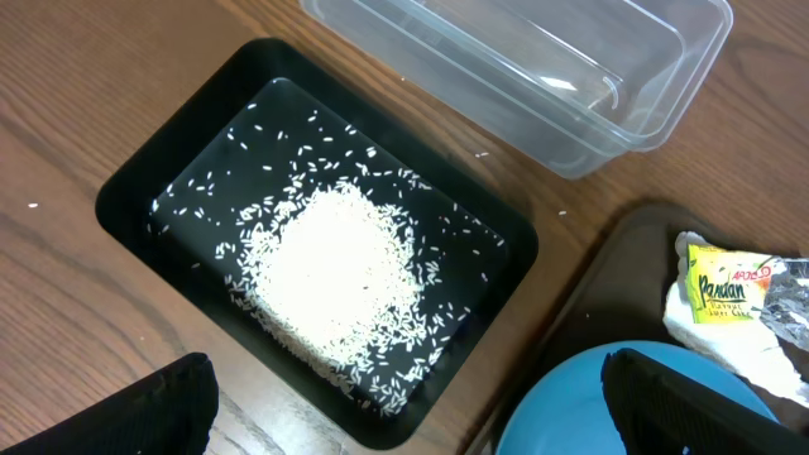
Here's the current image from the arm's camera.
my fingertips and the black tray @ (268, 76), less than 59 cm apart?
Yes

